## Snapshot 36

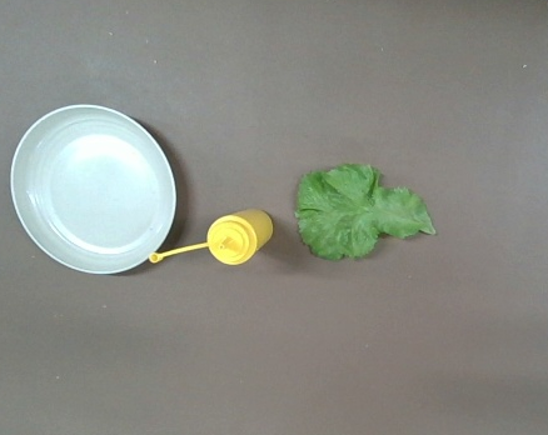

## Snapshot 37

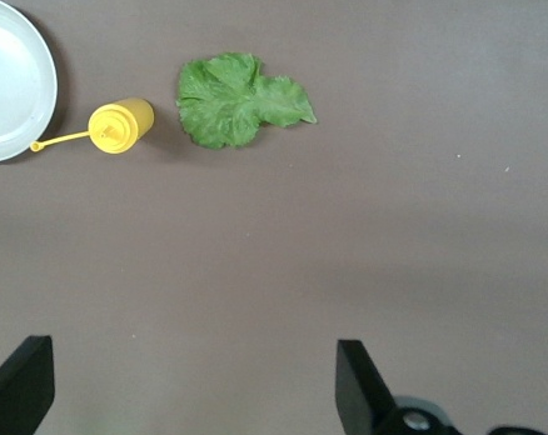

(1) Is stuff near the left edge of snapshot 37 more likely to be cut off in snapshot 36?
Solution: No
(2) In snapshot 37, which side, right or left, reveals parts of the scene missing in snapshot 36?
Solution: Right
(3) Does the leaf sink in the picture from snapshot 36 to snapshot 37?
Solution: No
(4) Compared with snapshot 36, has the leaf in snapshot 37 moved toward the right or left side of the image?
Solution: Left
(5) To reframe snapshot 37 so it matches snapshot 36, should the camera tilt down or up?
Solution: Up
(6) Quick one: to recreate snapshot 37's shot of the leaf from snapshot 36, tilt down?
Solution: Yes
